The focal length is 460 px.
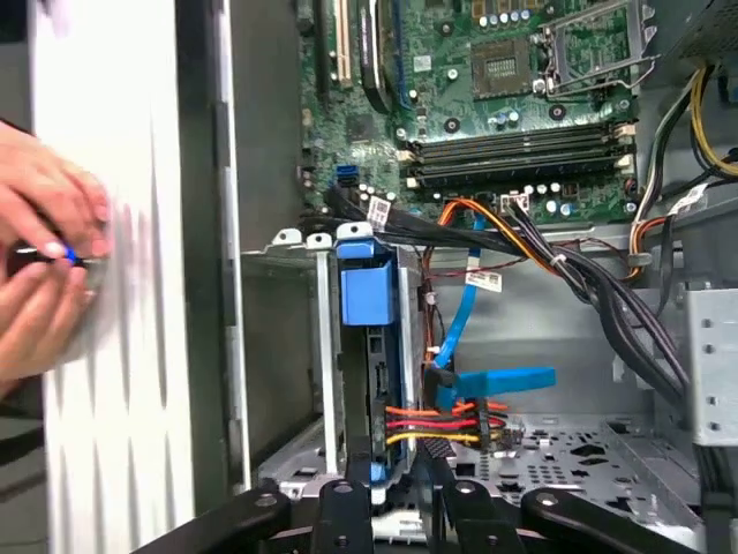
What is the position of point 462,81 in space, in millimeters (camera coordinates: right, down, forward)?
(73, -152, 344)

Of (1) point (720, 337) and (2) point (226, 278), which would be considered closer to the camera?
(1) point (720, 337)

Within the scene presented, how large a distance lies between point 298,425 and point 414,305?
0.141 m

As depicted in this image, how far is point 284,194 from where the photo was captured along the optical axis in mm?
317

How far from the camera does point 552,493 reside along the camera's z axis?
11.0 cm

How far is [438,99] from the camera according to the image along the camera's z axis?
1.142 feet

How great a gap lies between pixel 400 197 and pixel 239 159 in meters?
0.143

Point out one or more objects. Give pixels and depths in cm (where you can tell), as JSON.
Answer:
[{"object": "disk", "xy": [368, 346], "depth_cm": 21.9}, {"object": "blue data cable", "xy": [491, 380]}]

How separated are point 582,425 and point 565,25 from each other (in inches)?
11.37

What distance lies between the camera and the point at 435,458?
0.478ft

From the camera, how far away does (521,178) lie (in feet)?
1.073

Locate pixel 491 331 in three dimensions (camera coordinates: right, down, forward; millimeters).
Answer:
(97, 38, 354)

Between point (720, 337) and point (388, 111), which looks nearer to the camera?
point (720, 337)

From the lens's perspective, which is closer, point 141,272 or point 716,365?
point 716,365

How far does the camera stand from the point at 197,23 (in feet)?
0.718

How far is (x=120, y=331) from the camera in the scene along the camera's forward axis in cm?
43.4

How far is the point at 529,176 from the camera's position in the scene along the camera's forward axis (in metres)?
0.319

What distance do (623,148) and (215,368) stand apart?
288 millimetres
